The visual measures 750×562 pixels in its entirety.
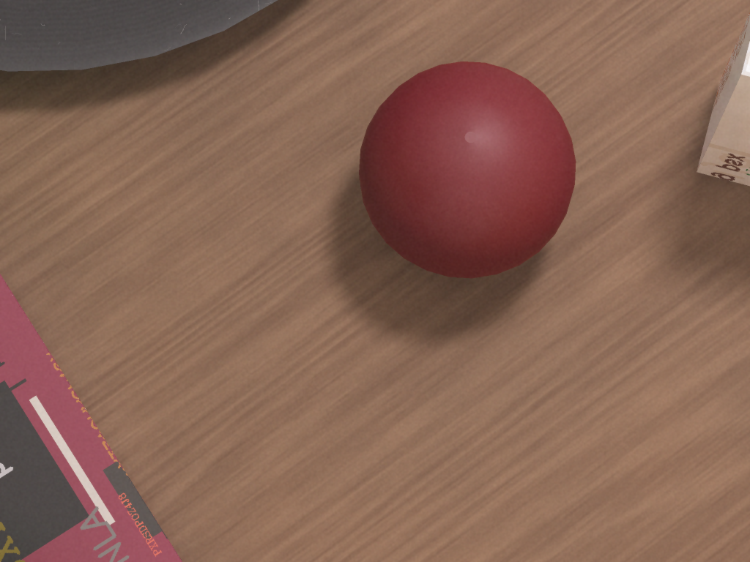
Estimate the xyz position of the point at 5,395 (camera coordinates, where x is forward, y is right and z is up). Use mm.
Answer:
(576, -97, -30)

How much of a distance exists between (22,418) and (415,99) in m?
0.132

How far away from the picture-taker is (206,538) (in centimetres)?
58.3

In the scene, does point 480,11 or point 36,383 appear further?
point 480,11

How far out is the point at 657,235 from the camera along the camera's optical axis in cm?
60.2

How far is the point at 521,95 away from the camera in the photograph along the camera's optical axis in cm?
55.9

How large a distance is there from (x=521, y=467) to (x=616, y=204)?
7.8 centimetres

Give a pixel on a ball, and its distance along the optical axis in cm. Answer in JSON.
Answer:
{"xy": [466, 170], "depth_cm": 54.9}

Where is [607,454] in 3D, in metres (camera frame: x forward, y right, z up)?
(0.587, 0.062, -0.046)

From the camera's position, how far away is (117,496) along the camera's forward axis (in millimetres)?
570

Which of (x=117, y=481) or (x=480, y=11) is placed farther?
(x=480, y=11)

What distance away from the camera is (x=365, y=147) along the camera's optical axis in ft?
1.867

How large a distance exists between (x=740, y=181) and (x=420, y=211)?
101 millimetres

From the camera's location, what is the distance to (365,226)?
1.979 feet

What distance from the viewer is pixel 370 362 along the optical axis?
594 mm

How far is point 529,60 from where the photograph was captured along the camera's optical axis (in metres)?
0.614

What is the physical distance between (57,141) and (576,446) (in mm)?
166
